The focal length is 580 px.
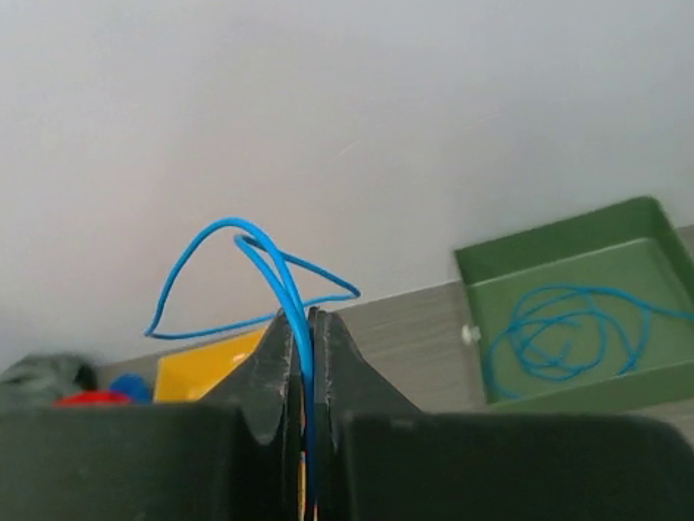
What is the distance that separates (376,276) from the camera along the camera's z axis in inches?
25.64

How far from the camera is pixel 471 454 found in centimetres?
3.3

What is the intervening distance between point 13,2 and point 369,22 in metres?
0.278

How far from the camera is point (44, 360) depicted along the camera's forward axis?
29.74 inches

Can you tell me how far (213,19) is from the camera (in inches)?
17.38

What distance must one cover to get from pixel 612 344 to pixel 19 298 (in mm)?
670

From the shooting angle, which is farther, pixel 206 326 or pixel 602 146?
pixel 206 326

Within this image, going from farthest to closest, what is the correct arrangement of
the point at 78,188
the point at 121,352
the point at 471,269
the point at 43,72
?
the point at 121,352
the point at 471,269
the point at 78,188
the point at 43,72

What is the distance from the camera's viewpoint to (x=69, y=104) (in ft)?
1.631

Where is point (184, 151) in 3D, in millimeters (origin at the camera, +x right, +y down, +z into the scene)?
(-153, -102, 531)

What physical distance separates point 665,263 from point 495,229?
16.1cm

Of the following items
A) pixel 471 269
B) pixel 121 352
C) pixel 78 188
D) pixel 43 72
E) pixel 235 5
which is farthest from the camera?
pixel 121 352

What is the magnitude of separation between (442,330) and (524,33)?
303 mm

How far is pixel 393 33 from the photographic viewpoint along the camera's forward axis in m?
0.447

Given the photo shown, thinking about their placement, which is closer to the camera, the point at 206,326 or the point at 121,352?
the point at 206,326

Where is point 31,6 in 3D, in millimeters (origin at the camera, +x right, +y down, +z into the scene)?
(-247, -199, 435)

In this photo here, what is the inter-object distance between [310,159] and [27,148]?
0.888 ft

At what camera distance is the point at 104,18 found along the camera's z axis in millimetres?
442

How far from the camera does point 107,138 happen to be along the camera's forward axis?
0.522m

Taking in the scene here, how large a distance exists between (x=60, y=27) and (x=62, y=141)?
11.5cm

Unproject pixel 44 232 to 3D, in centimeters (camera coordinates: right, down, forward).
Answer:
(-33.0, -3.0, 61.2)

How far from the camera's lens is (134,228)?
1.980 ft

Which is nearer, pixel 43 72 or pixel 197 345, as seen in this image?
pixel 43 72
